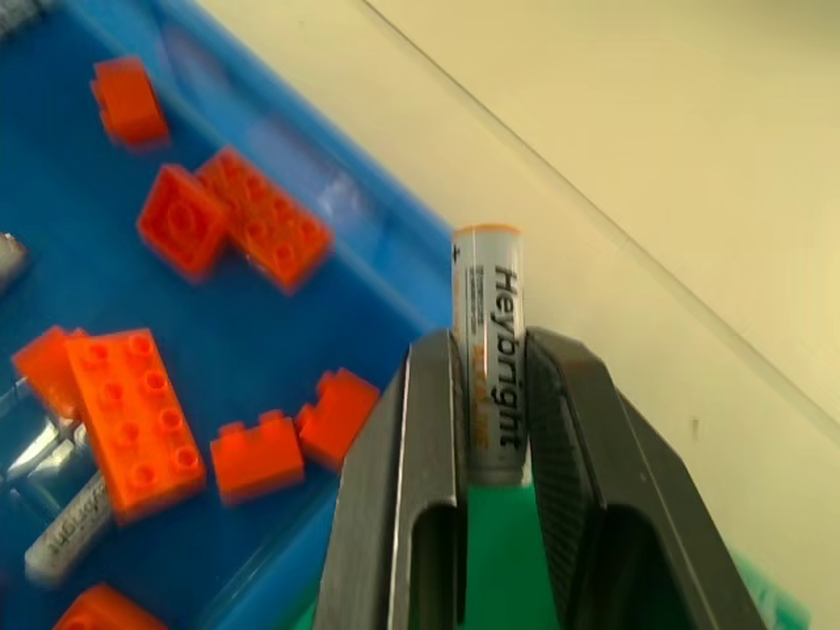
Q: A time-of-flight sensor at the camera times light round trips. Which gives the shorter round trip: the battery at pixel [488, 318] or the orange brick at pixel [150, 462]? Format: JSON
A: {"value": "the battery"}
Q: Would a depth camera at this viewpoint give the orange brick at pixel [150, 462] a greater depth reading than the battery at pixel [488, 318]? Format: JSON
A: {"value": "yes"}
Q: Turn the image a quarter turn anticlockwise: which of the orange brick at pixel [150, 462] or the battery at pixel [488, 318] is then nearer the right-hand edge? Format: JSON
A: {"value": "the orange brick"}
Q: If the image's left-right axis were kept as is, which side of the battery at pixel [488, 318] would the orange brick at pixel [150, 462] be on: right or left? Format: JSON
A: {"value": "left"}
